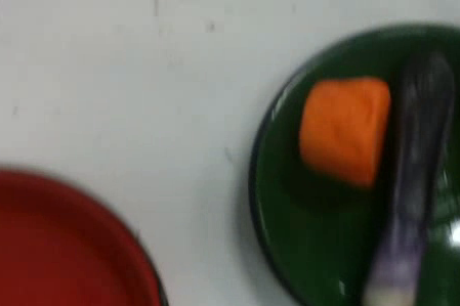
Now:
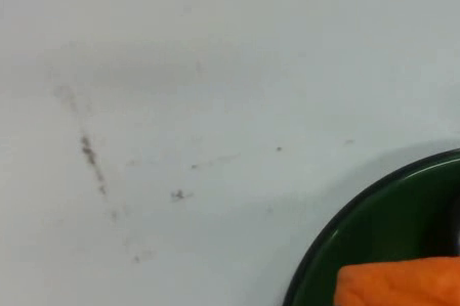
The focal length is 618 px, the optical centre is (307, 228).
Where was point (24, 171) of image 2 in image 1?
out of view
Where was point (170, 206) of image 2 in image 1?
[203, 32]
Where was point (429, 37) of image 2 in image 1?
out of view
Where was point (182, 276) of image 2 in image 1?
[201, 83]
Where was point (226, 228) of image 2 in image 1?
[241, 56]
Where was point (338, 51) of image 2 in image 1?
out of view
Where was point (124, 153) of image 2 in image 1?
out of view
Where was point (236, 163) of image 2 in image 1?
[259, 11]
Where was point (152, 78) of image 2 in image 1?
out of view
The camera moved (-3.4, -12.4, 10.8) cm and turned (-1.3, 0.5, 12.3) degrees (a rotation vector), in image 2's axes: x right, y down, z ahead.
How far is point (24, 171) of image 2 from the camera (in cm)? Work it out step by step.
Match in image 1: out of view, so can't triangulate
Estimated depth ≈ 36.3 cm
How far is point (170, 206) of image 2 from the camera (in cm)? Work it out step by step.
Match in image 1: (203, 32)
Lens distortion: small
Corrected for the turn = (203, 32) rotated by (1.3, -0.5, -12.3) degrees = (155, 44)
Disparity in y = 44 - 206 = -162 px
Pixels from centre = 44 - 228 = -184 px
Depth = (focal length · move down - pixels from centre · move ahead) / disparity = (618 · (-12.4) - (-184) · 10.8) / (-162) = (-7663.2 - (-1987.2)) / (-162) = -5676 / (-162) = 35.0 cm
